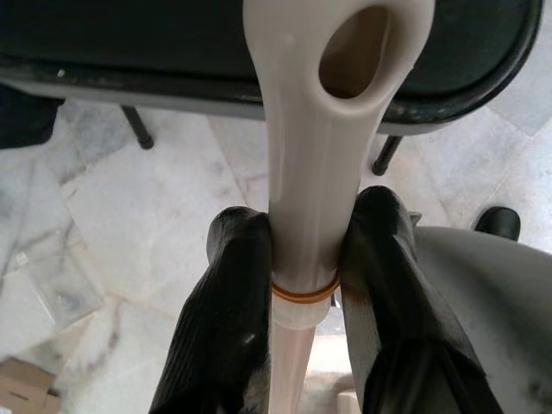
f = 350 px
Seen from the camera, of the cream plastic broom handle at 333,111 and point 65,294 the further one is point 65,294.
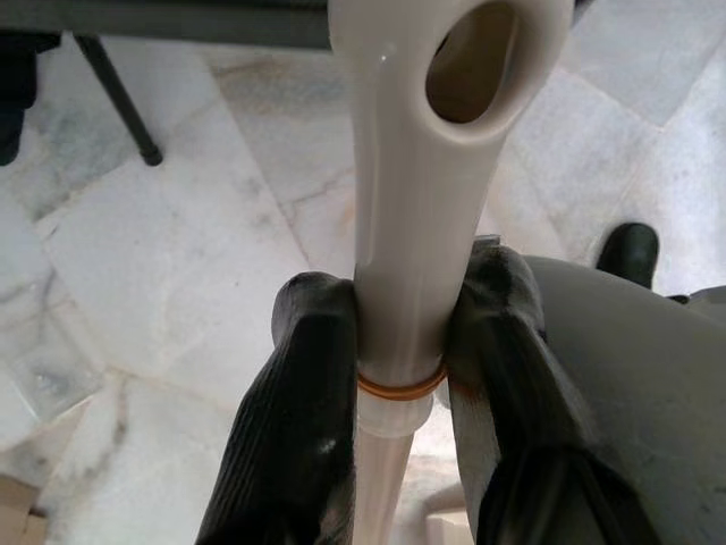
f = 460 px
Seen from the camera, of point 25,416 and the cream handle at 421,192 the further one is point 25,416.
